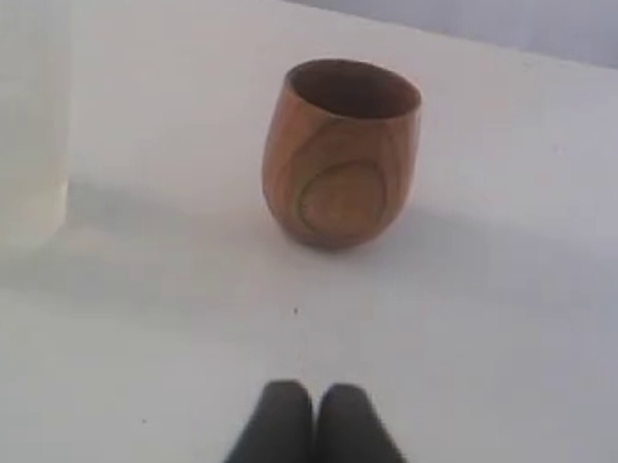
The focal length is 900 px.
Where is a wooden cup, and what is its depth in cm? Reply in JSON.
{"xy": [341, 137], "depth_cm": 42.5}
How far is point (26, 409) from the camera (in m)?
0.358
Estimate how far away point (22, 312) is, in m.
0.407
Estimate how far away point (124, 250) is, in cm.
45.6
